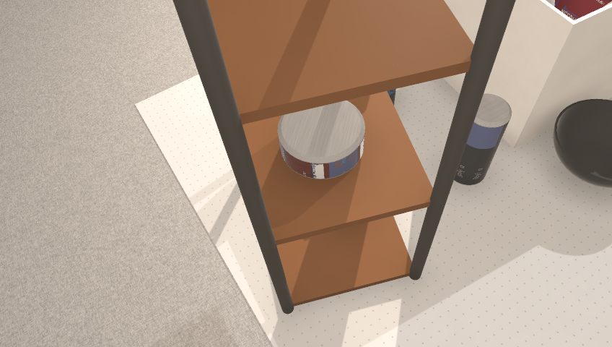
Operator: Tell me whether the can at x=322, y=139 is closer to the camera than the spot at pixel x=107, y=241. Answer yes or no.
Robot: Yes
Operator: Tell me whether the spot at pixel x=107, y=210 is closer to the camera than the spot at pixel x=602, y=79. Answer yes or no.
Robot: No
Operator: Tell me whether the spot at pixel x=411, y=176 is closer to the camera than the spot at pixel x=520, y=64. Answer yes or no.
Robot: Yes
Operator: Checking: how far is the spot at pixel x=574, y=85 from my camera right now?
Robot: 0.625 m
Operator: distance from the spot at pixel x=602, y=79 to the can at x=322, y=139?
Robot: 0.459 m
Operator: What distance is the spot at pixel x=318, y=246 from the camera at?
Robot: 0.613 m
